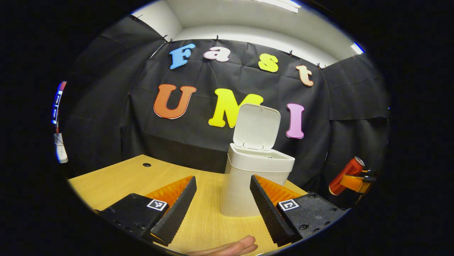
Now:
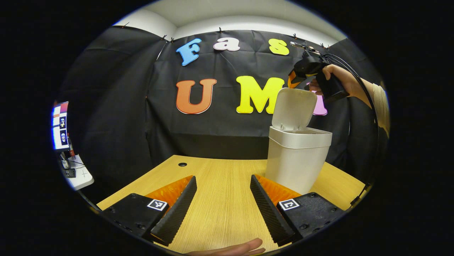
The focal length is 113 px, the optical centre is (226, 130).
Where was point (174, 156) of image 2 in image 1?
[141, 155]
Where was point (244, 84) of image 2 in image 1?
[221, 97]
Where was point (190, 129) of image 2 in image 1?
[161, 133]
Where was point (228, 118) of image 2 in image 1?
[199, 128]
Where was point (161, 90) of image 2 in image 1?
[144, 89]
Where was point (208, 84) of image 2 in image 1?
[187, 91]
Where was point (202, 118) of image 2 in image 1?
[174, 124]
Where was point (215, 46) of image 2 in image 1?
[205, 54]
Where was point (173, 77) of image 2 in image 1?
[158, 78]
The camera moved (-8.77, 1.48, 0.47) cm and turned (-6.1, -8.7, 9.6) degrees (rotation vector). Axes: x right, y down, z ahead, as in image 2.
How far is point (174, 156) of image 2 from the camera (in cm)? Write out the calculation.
In image 1: (141, 155)
Lens distortion: too large to triangulate
Estimated depth: about 69.8 cm
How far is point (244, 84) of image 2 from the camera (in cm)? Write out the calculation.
In image 1: (221, 97)
Lens distortion: too large to triangulate
Estimated depth: about 67.2 cm
